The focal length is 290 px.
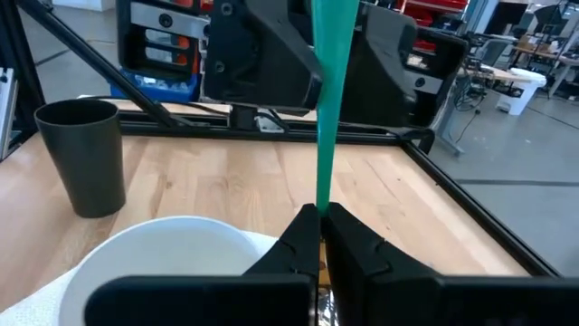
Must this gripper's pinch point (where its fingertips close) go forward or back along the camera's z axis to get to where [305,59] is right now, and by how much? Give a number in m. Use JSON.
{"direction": "back", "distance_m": 0.018}

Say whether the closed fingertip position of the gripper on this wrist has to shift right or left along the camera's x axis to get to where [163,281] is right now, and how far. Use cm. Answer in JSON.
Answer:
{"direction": "left", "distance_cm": 2.6}

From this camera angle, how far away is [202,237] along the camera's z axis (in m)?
0.287

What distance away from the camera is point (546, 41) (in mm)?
4645

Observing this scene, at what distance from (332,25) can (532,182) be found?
3153 millimetres

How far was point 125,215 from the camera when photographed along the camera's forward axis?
1.216ft

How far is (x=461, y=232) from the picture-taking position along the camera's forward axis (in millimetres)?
441

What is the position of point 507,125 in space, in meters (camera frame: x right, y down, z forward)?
(2.817, -0.508, 3.743)

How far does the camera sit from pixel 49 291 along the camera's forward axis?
0.273m

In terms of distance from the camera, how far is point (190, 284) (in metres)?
0.035

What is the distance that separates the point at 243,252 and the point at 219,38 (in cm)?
19.9

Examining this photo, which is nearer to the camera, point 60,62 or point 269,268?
point 269,268

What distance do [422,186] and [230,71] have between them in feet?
1.608

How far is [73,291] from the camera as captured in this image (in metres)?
0.211

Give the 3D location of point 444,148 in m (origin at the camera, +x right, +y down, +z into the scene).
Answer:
(1.499, -0.153, 2.821)

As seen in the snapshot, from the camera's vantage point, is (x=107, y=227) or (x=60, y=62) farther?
(x=60, y=62)

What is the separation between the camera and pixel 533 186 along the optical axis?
2.423 m

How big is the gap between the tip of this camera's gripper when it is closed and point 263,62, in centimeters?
6.2

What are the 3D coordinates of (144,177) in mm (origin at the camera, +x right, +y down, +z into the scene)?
(-222, 19, 444)

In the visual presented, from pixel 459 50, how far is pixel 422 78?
27 mm

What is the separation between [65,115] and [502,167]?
10.385 feet

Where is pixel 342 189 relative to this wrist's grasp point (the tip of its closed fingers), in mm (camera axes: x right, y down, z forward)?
(78, 24, 385)

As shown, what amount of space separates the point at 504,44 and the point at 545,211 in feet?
7.647

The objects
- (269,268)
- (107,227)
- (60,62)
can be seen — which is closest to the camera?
(269,268)

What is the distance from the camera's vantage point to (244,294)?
0.035 metres

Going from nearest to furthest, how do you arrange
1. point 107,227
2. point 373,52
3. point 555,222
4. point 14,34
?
point 373,52, point 107,227, point 14,34, point 555,222

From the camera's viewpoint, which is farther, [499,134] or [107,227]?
[499,134]
